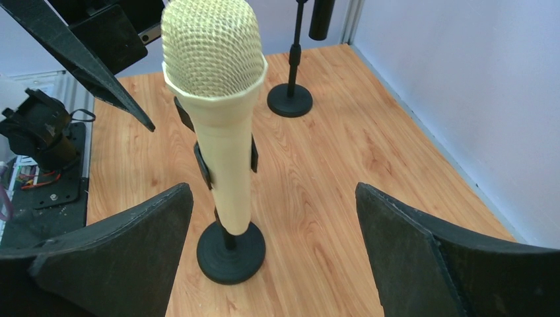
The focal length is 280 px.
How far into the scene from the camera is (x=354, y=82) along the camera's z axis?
0.75m

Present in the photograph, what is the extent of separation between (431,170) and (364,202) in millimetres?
522

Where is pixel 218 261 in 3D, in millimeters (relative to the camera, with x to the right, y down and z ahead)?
(-91, 161, 435)

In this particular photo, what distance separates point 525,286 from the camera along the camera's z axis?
52 millimetres

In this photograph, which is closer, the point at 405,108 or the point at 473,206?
the point at 473,206

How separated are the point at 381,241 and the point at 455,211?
50.7 centimetres

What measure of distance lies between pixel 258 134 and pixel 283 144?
61 mm

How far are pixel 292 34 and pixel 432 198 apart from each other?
588 millimetres

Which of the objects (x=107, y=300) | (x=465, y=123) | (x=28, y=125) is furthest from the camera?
(x=465, y=123)

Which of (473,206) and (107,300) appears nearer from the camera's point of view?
(107,300)

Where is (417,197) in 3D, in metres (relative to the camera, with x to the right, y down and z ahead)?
(0.270, 0.077, 0.542)

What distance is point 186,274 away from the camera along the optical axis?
0.43 meters

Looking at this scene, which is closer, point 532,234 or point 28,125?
point 28,125

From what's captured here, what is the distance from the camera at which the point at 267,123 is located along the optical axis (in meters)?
0.64

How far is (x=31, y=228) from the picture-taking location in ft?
1.50

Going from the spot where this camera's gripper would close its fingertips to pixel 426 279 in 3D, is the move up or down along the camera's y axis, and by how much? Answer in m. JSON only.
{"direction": "down", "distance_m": 0.018}

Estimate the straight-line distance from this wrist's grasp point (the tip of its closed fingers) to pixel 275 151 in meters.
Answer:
0.44

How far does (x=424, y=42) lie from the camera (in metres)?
0.63

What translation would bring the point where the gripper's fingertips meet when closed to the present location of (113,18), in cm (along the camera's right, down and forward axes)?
(-12.0, -12.5, 6.7)

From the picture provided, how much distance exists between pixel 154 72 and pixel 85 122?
0.23 meters

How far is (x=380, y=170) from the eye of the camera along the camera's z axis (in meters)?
0.57

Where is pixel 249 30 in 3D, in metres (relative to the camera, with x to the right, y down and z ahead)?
(-0.011, -0.052, 0.116)

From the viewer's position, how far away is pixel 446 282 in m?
0.07

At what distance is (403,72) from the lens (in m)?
0.71

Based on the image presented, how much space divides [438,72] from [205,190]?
1.800 ft

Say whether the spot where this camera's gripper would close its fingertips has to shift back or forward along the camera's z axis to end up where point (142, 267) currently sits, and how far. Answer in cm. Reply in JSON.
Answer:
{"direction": "back", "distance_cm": 5.5}

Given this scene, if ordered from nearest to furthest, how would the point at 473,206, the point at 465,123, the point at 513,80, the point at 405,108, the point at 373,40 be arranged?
the point at 513,80 → the point at 473,206 → the point at 465,123 → the point at 405,108 → the point at 373,40
